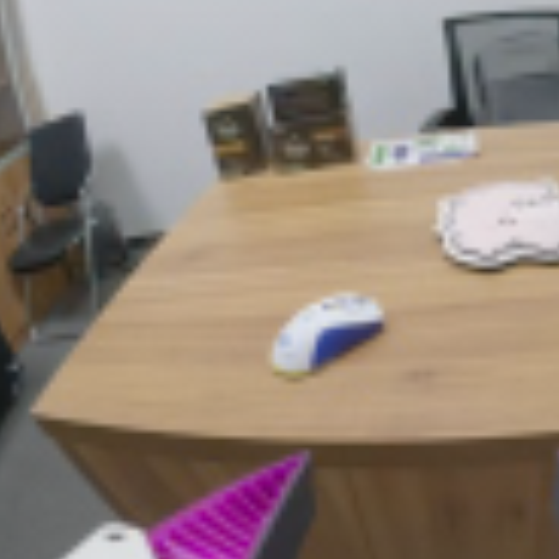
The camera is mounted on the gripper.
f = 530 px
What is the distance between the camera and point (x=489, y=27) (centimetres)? 150.5 cm
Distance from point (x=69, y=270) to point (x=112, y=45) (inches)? 47.5 in
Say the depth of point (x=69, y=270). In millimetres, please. 2816 mm
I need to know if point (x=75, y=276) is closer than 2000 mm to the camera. no
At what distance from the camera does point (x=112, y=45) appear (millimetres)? 2314 mm
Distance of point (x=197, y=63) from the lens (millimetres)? 2254 mm
